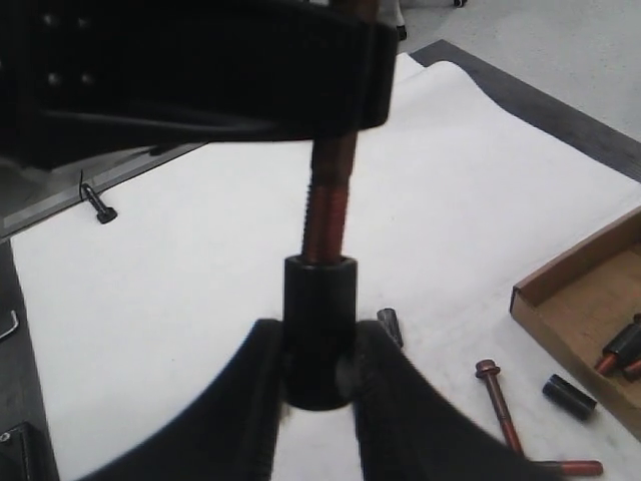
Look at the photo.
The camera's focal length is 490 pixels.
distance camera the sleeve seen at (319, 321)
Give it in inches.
The sleeve seen at (319, 321) sits about 4.3 in away.
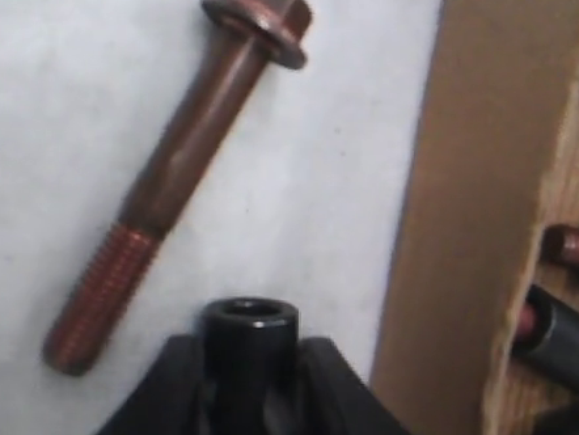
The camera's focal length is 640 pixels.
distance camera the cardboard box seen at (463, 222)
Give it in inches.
The cardboard box seen at (463, 222) sits about 4.9 in away.
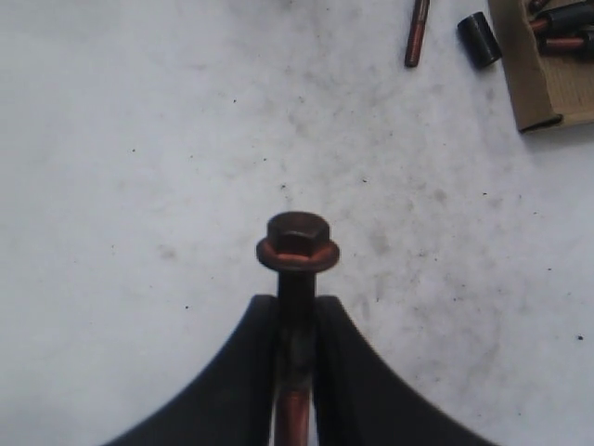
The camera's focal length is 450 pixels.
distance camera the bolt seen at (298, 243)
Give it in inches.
The bolt seen at (298, 243) sits about 4.0 in away.
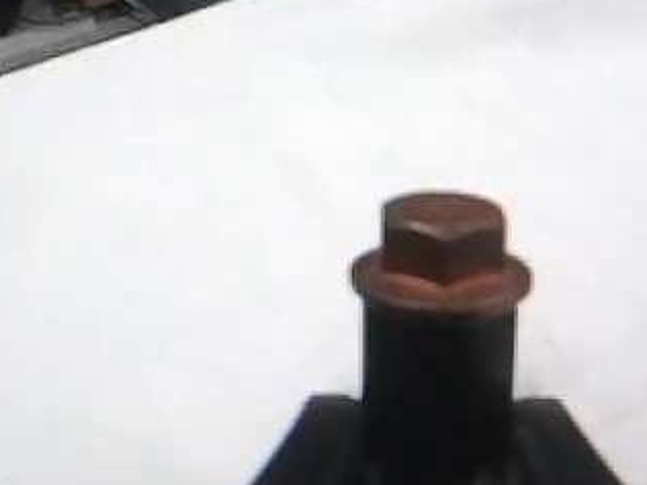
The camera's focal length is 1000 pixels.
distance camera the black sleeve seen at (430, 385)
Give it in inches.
The black sleeve seen at (430, 385) sits about 4.3 in away.
